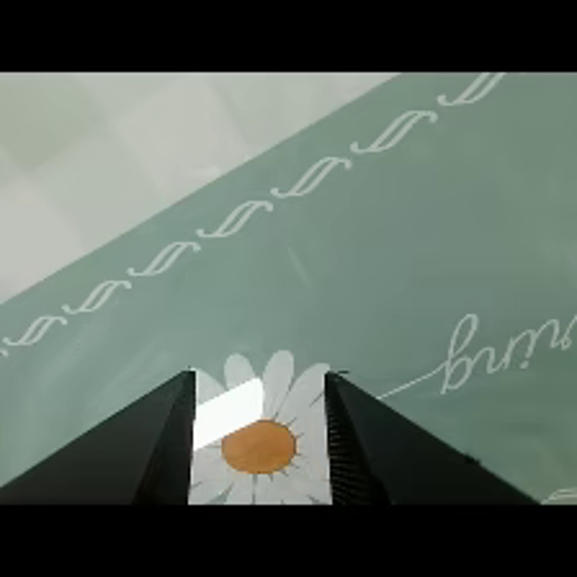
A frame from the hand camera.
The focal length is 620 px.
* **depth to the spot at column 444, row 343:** 283 millimeters.
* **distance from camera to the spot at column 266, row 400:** 300 millimeters.
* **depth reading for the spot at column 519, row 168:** 243 millimeters.
